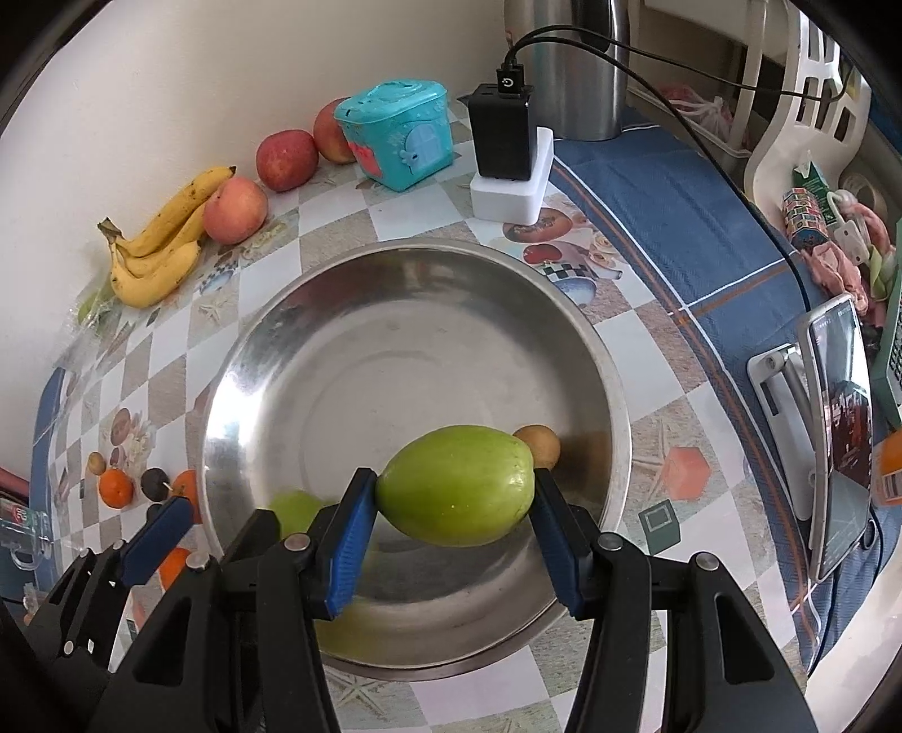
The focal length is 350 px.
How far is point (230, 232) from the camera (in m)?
0.27
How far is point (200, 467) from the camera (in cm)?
16.5
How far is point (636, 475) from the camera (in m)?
0.16
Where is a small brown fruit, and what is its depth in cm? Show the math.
Position in the image: (539, 441)
Edges: (529, 425), (555, 465)
Apparent span = sqrt((555 - 529)**2 + (465 - 425)**2) = 48 px
Physical span ~ 2.2 cm
Depth = focal length * physical span / apparent span = 350 * 2.2 / 48 = 16.0 cm
